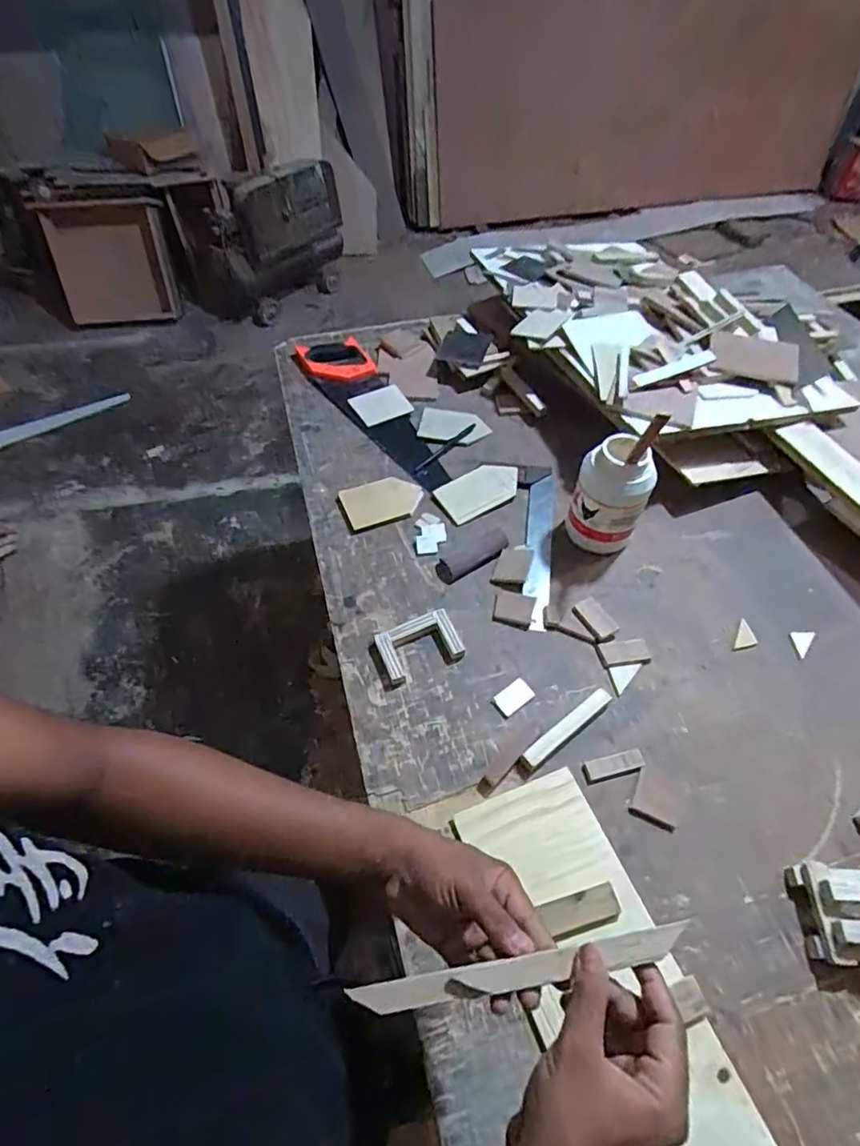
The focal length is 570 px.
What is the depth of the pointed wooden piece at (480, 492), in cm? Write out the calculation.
Opposite edges: (441, 509), (518, 470)
Actual size ≈ 13.6 cm
Size in the image = sqrt((518 - 441)^2 + (509 - 470)^2) = 86 px
Distance = focal length * actual size / size in the image = 570 * 13.6 / 86 = 90.1 cm
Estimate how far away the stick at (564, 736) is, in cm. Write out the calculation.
Opposite edges: (521, 768), (608, 692)
Actual size ≈ 13.4 cm
Size in the image = sqrt((608 - 521)^2 + (768 - 692)^2) = 116 px
Distance = focal length * actual size / size in the image = 570 * 13.4 / 116 = 65.8 cm
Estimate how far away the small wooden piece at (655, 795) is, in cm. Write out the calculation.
Opposite edges: (662, 774), (647, 821)
Actual size ≈ 5.5 cm
Size in the image = sqrt((662 - 647)^2 + (821 - 774)^2) = 49 px
Distance = focal length * actual size / size in the image = 570 * 5.5 / 49 = 64.0 cm
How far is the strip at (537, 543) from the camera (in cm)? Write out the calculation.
Opposite edges: (543, 478), (535, 631)
Actual size ≈ 22.6 cm
Size in the image = sqrt((543 - 535)^2 + (631 - 478)^2) = 153 px
Distance = focal length * actual size / size in the image = 570 * 22.6 / 153 = 84.2 cm
